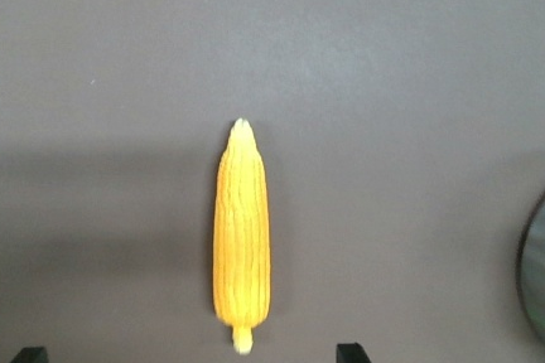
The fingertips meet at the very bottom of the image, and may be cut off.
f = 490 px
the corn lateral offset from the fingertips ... 26 mm to the right
